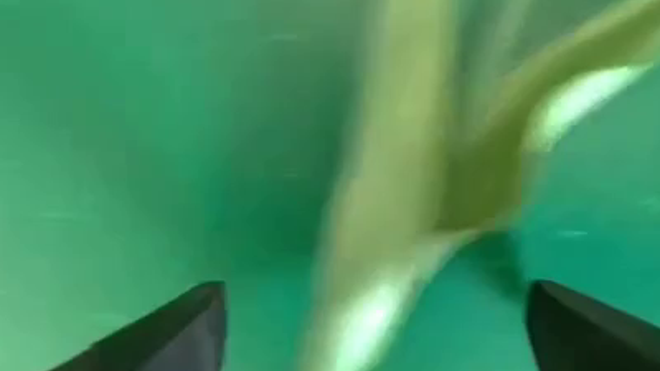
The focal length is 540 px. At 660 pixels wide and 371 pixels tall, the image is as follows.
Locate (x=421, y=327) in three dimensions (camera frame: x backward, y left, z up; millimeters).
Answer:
(-121, -21, -33)

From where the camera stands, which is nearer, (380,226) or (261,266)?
(380,226)

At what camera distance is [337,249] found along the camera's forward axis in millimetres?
109

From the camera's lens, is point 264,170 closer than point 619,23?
No

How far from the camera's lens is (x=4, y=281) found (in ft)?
0.456

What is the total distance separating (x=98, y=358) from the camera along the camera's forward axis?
0.068 m

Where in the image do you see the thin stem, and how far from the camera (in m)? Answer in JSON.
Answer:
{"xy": [377, 294], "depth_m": 0.106}

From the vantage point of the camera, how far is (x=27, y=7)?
4.97 inches

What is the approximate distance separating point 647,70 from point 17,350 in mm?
167

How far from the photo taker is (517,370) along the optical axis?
0.393ft

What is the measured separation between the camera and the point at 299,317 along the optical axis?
0.418ft

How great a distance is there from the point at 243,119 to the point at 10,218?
0.225 feet

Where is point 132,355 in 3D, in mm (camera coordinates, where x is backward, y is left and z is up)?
(-68, 26, -22)

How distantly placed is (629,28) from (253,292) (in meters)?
0.098

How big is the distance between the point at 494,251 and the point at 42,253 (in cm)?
11.1

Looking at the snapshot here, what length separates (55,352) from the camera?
0.140 m

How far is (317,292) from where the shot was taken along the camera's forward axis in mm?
126
